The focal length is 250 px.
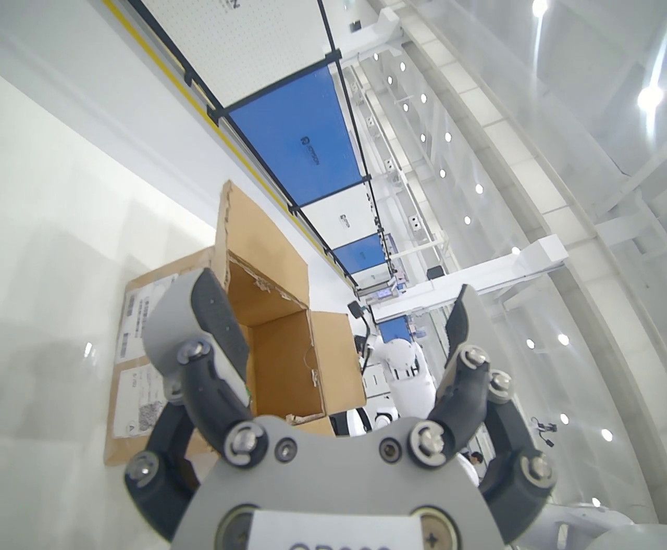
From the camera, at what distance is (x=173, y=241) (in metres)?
0.462

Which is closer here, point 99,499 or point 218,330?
point 218,330

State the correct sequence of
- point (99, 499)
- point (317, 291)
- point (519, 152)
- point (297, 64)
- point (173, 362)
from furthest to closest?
point (519, 152), point (317, 291), point (297, 64), point (99, 499), point (173, 362)

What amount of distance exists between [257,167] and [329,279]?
2.185 metres

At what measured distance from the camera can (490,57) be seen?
4593mm

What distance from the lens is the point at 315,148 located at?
2.567 m

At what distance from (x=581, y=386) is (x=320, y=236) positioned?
559.5 centimetres

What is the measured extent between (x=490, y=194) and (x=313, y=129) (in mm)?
4610

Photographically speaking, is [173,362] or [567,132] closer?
[173,362]

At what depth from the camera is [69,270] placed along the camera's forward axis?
0.934 feet

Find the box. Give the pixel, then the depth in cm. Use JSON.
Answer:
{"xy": [281, 338], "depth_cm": 54.5}

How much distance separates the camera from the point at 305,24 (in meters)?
1.637

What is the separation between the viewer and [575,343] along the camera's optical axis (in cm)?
440.0

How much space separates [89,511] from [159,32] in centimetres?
244.7

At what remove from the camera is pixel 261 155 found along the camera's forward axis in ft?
8.316

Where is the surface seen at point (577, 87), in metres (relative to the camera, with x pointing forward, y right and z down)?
(3.350, 3.576, -2.854)

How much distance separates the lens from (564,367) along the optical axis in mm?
4697

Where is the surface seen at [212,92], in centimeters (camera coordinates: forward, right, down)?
(192.3, -103.3, -146.7)
